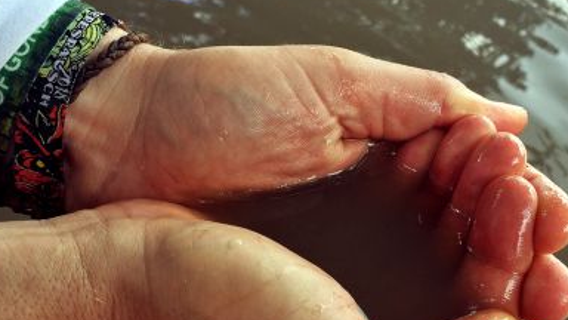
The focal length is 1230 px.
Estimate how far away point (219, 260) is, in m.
0.296
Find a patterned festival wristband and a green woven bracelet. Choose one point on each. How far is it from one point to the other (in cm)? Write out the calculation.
Patterned festival wristband: pixel (48, 120), depth: about 35.4 cm
Green woven bracelet: pixel (2, 111), depth: about 35.0 cm
Gap across the image: about 1.3 cm
Depth gap = 35.4 - 35.0 = 0.4 cm
Total distance = sqrt(gap across the image^2 + depth gap^2) = sqrt(1.3^2 + 0.4^2) = 1.4 cm
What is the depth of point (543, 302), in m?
0.318
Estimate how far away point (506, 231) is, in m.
0.321
